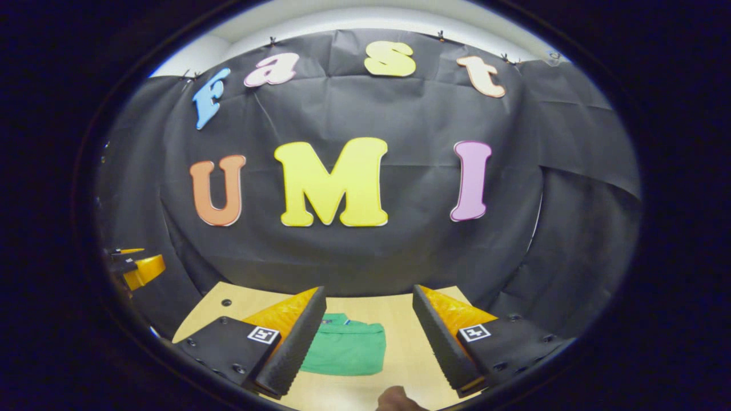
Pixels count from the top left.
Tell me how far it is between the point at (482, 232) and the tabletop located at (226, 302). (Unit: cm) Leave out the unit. 110.0
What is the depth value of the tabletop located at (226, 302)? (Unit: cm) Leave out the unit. 50.1
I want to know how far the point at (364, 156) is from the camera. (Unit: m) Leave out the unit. 0.540
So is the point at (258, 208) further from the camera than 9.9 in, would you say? Yes.
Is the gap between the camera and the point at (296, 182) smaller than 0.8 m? Yes.
